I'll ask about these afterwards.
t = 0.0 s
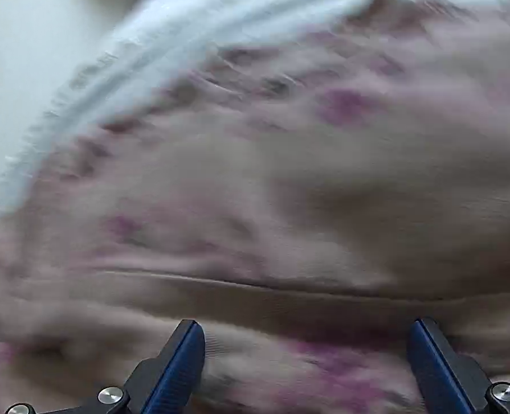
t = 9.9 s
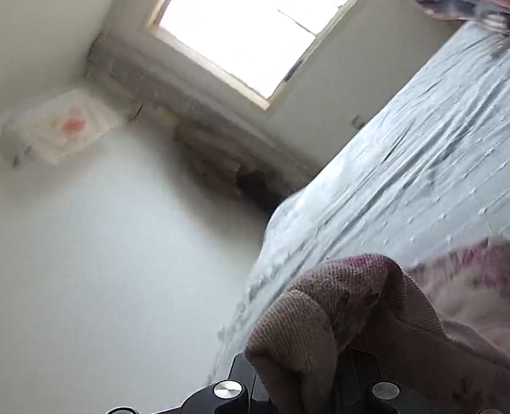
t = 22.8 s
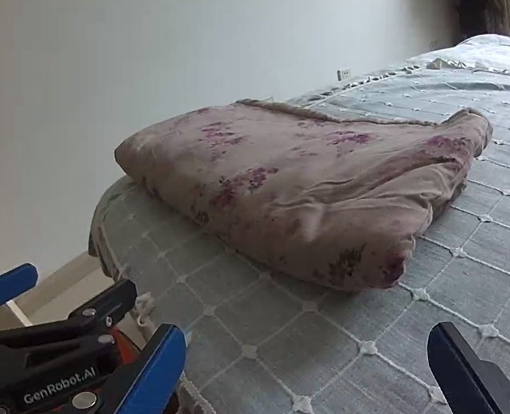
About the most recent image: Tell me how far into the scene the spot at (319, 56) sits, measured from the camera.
About 166.1 centimeters
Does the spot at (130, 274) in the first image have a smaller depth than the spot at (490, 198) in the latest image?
Yes
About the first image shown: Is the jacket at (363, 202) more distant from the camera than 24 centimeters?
No
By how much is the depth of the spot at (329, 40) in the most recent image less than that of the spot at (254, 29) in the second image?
70.1 centimeters
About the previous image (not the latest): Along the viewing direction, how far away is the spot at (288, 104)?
About 251.6 centimeters
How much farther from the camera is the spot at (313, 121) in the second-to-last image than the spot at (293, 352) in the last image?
226.3 centimeters
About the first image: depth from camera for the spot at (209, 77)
About 28.6 centimeters
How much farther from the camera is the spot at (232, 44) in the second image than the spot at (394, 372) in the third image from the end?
238.0 centimeters
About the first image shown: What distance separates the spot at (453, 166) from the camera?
About 10.3 centimeters
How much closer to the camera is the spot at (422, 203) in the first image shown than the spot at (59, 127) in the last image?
118.3 centimeters
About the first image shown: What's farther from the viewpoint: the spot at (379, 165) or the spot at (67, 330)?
The spot at (67, 330)
